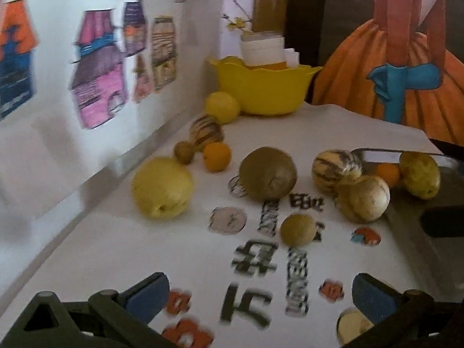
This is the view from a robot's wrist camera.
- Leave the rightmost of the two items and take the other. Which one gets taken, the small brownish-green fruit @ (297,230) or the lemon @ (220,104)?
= the lemon
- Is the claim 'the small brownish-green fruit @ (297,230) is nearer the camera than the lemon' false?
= no
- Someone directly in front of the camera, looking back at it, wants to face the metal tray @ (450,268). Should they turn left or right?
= left
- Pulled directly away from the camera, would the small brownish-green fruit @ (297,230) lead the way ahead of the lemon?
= no
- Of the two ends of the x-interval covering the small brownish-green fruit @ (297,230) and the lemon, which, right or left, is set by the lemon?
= left
